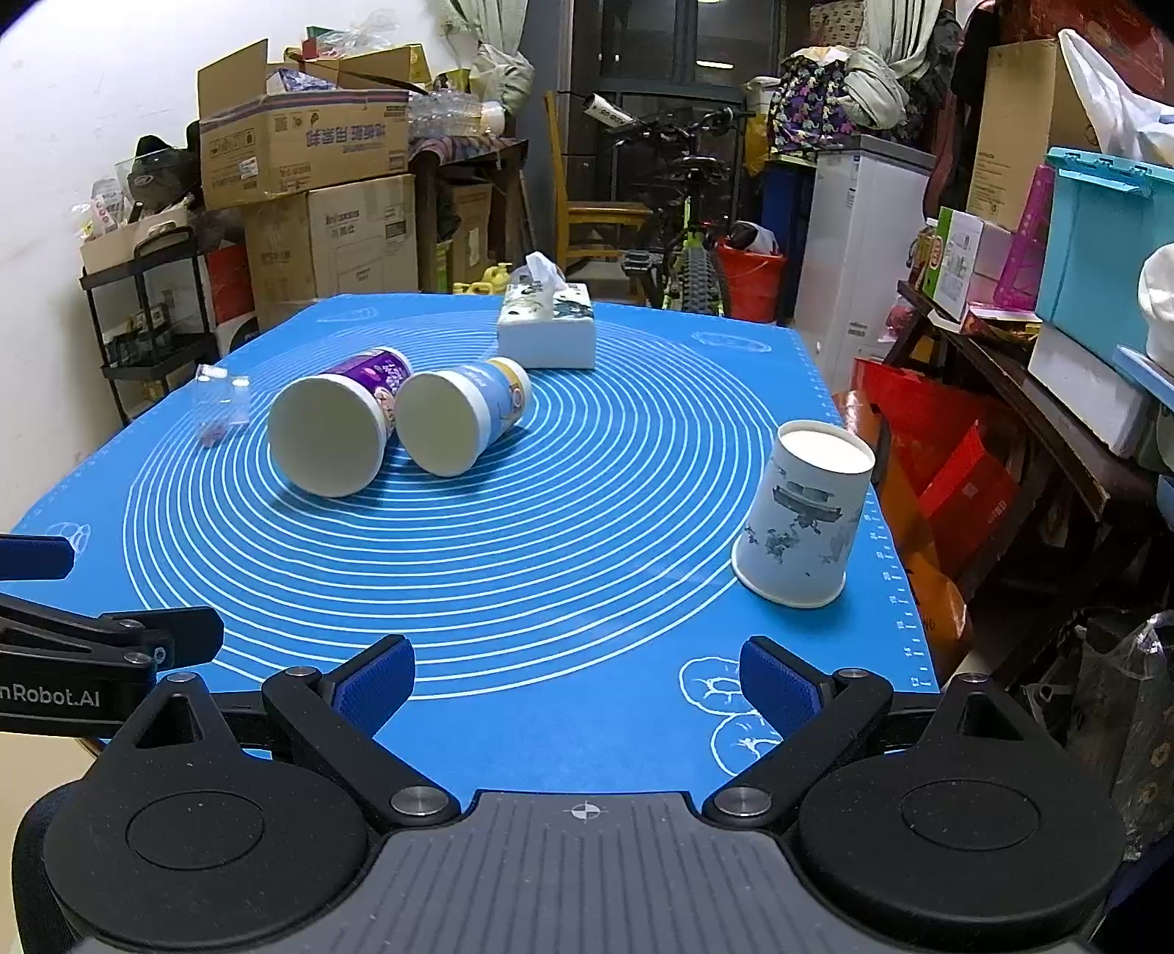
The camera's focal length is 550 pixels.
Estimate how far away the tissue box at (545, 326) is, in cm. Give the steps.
True size ≈ 8.8 cm
Endpoints: (497, 326), (594, 326)
Size in pixels = 594 − 497 = 97 px
Depth = focal length × true size / size in pixels = 550 × 8.8 / 97 = 49.9 cm
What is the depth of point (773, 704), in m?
0.115
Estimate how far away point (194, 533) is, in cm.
29.4
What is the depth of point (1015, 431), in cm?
75.6
